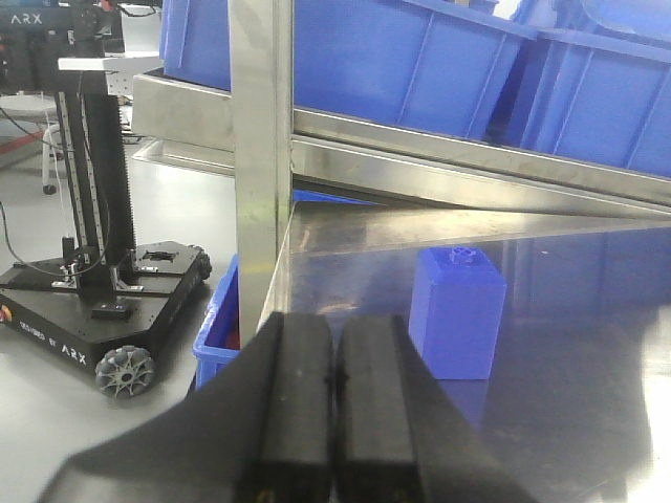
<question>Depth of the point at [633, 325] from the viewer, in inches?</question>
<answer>About 15.2 in.</answer>
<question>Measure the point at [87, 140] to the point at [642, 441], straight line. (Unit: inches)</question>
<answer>About 49.5 in.</answer>
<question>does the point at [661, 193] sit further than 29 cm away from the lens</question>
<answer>Yes.</answer>
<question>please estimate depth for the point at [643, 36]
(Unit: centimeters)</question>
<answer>About 63.8 cm.</answer>
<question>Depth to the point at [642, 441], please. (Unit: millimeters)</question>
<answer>About 270 mm.</answer>
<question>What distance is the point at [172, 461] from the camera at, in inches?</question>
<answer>About 2.4 in.</answer>
